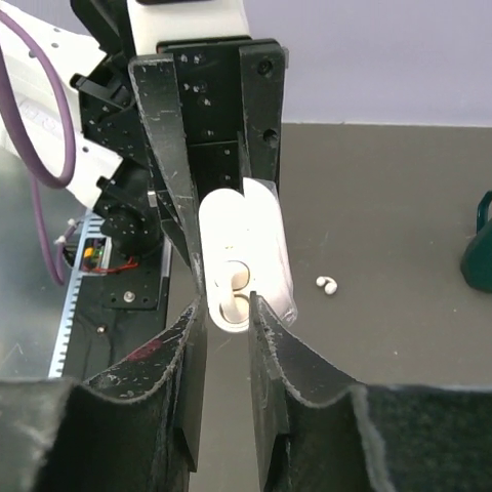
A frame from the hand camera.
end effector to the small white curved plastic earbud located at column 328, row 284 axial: 22 cm
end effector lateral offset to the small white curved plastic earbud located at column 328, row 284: 12 cm right
